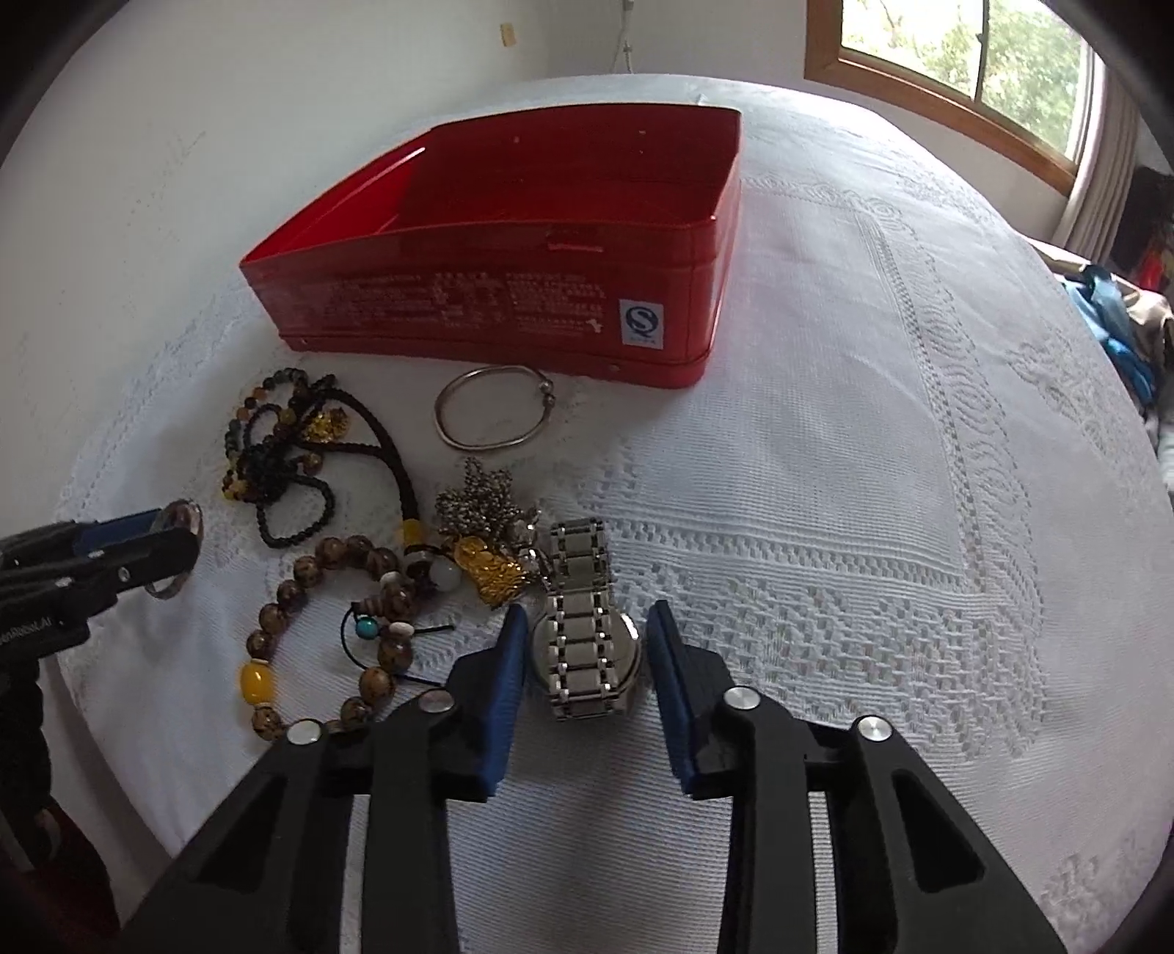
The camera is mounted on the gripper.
Jaw opening for the metal watch located at <588, 650>?
A) 11 mm B) 24 mm
B
Identify the one closer to the camera: the metal watch located at <588, 650> or the gold charm located at <499, 577>.
A) the metal watch B) the gold charm
A
Based on this photo, what's the distance between the metal watch located at <588, 650> and the box located at <569, 240>?
A) 119 mm B) 60 mm C) 31 mm
A
